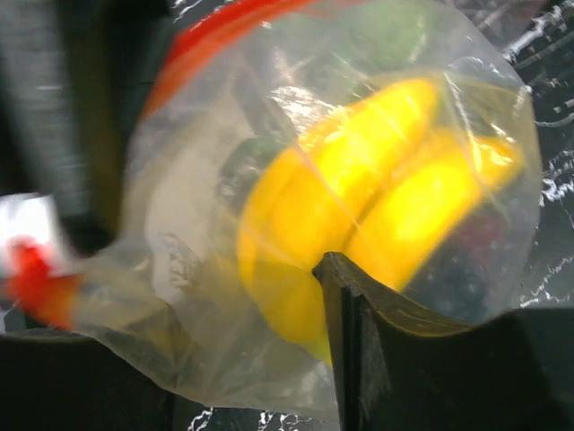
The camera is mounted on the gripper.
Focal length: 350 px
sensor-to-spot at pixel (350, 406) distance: 9.8 centimetres
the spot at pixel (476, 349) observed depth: 4.3 centimetres
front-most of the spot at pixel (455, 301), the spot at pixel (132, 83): The spot at pixel (132, 83)
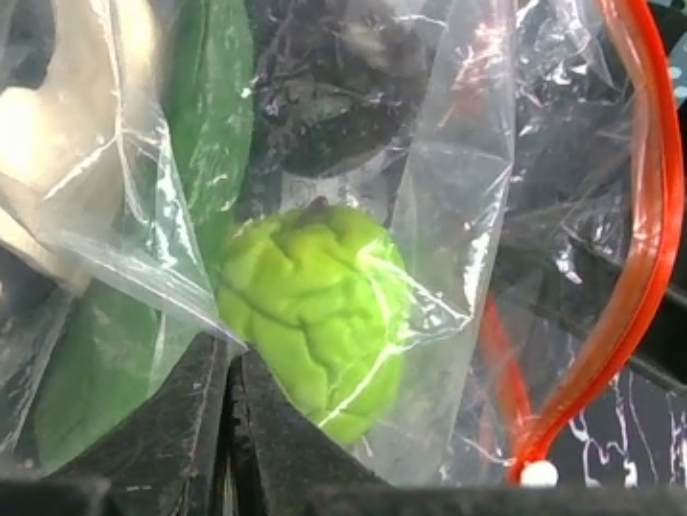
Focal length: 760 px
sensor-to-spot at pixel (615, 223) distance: 21.2 centimetres
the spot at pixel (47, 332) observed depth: 18.7 centimetres
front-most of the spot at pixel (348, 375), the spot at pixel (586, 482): The spot at pixel (348, 375)
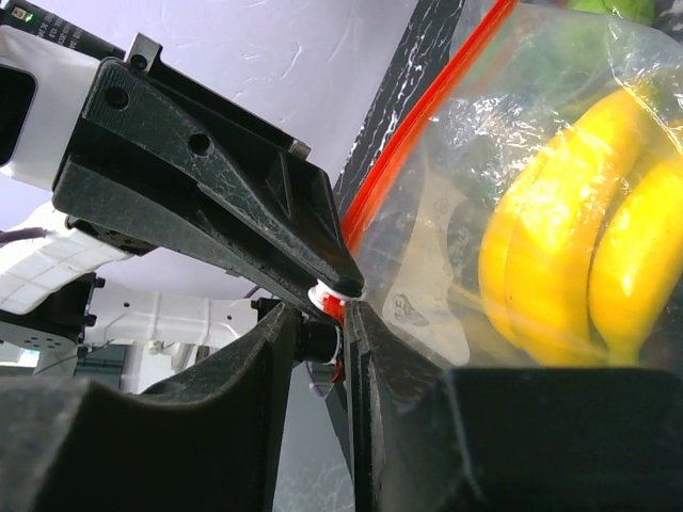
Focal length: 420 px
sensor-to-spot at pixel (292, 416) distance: 73.5 centimetres
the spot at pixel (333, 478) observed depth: 58.0 centimetres
